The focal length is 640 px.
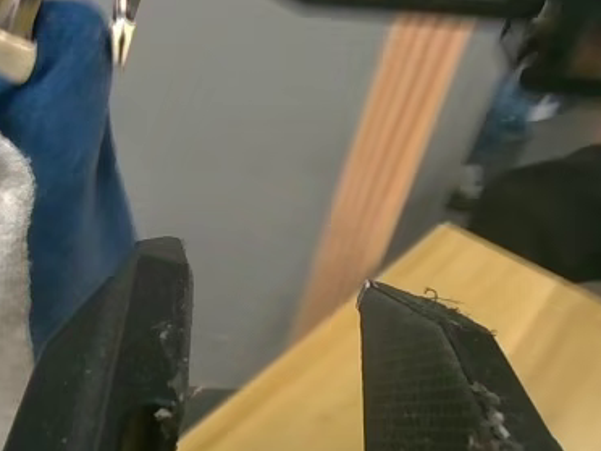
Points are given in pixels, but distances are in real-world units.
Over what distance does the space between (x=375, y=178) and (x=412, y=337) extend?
40.5 cm

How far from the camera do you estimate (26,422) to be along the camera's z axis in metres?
0.06

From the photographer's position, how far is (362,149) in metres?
0.47

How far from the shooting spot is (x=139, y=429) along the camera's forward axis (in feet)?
0.20

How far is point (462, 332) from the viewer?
3.16 inches

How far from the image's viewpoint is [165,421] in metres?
0.06

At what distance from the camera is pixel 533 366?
394mm

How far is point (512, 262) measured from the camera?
507 mm

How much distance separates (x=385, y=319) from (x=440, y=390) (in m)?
0.02

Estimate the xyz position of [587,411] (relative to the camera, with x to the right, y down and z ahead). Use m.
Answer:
(0.157, 0.103, 0.362)

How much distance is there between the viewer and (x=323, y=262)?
0.53m

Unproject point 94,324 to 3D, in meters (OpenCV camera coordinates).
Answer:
(-0.023, 0.011, 0.069)

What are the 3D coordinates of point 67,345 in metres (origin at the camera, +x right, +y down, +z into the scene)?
(-0.026, 0.013, 0.067)

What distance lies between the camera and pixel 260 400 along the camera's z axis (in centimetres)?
35.7
